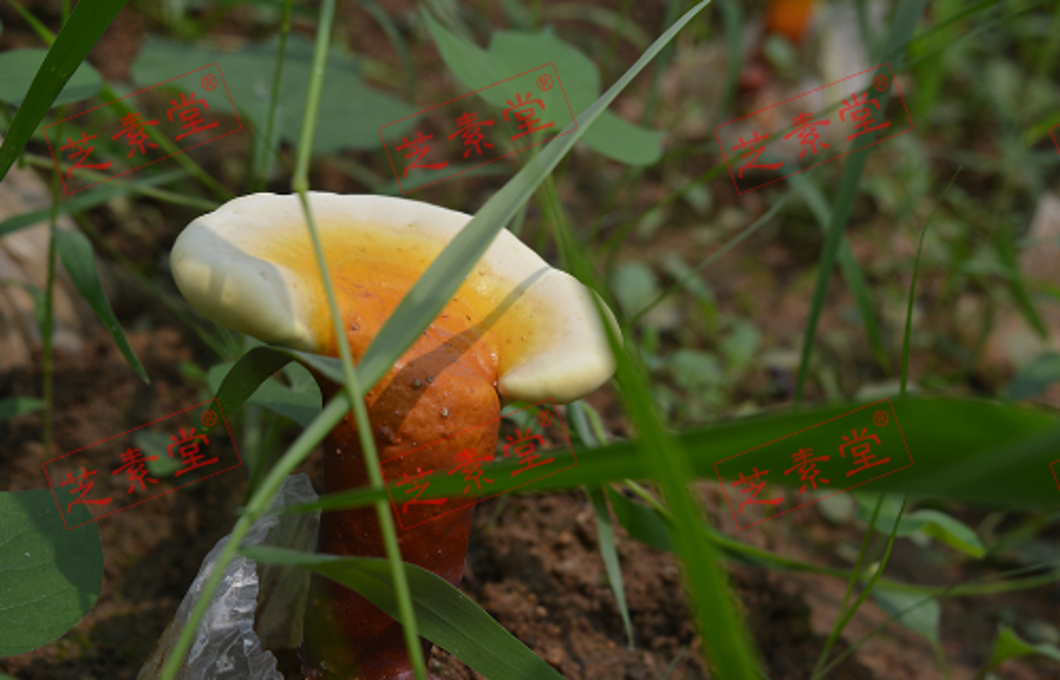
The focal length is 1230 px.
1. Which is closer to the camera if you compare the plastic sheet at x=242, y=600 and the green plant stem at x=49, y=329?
plastic sheet
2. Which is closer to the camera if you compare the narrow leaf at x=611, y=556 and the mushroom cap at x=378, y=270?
mushroom cap
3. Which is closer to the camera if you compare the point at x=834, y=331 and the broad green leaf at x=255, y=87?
broad green leaf at x=255, y=87
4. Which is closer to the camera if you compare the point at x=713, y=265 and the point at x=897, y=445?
point at x=897, y=445
